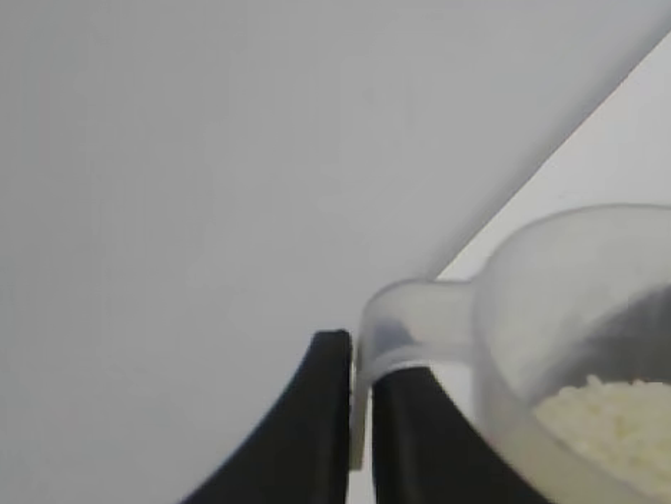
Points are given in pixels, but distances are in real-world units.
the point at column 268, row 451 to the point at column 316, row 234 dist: 0.333 meters
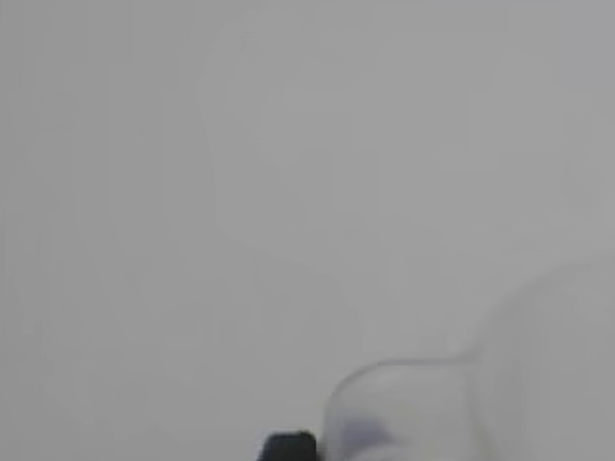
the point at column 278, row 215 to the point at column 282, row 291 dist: 0.030 meters
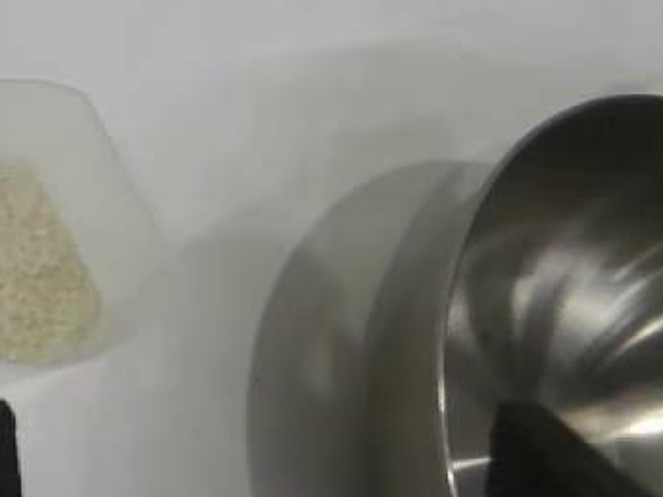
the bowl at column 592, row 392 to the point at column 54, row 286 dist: 0.224 meters
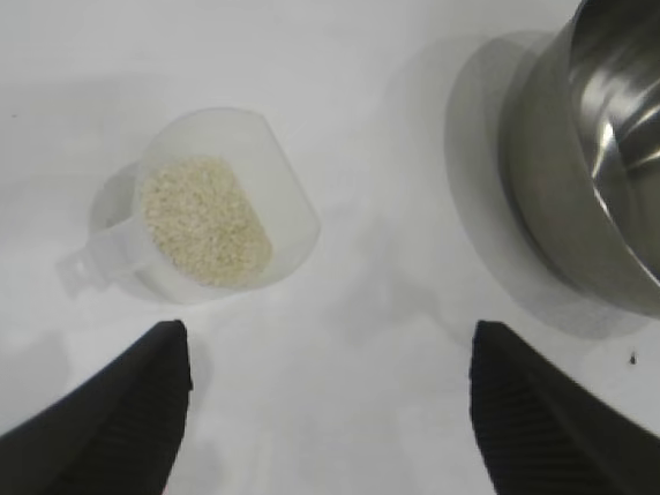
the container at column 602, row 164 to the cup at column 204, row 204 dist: 0.290 meters
